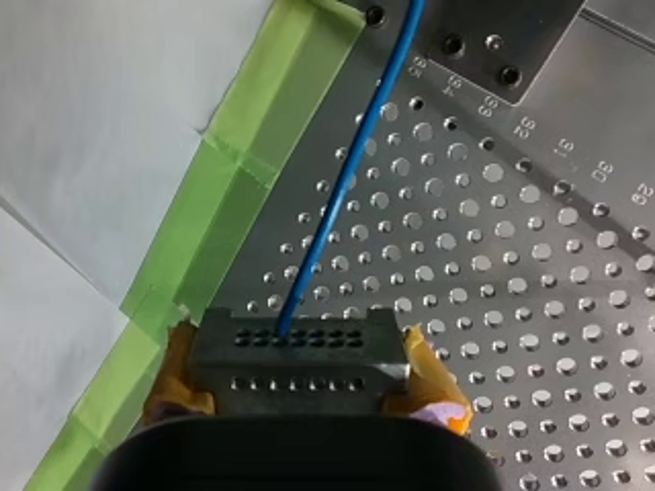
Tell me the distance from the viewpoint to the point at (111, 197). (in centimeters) 36.9 cm.
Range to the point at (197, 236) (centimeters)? 35.4 cm.
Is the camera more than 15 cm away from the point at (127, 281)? Yep.
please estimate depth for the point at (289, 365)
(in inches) 4.7 in.
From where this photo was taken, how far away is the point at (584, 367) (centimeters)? 30.3 cm.
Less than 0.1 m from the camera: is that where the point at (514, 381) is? Nope.
